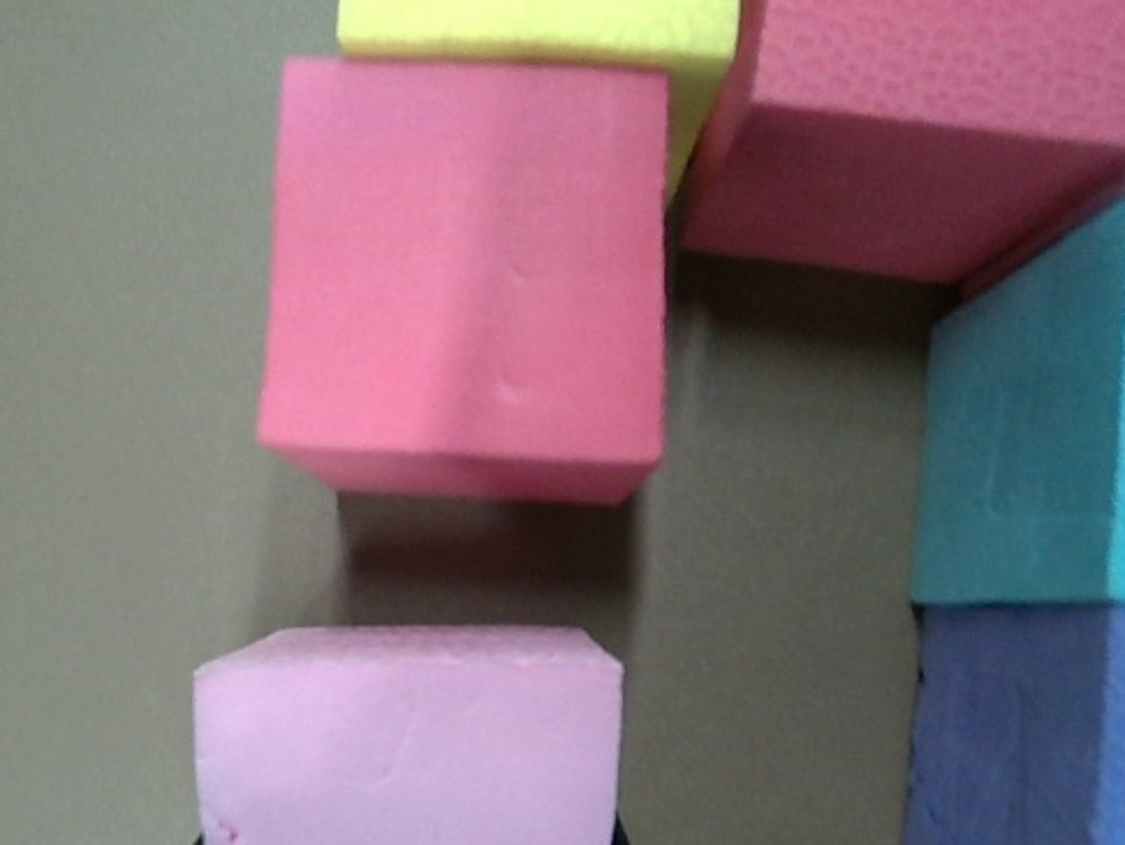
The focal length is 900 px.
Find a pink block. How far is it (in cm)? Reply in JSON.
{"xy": [466, 297], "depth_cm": 13.0}
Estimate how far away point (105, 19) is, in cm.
19.7
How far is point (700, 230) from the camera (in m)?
0.178
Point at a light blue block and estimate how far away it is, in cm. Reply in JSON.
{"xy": [1068, 378], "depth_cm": 14.0}
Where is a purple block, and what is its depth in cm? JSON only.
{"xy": [1059, 811], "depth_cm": 13.2}
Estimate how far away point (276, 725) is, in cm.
12.1
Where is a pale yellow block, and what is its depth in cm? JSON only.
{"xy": [600, 12], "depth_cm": 12.8}
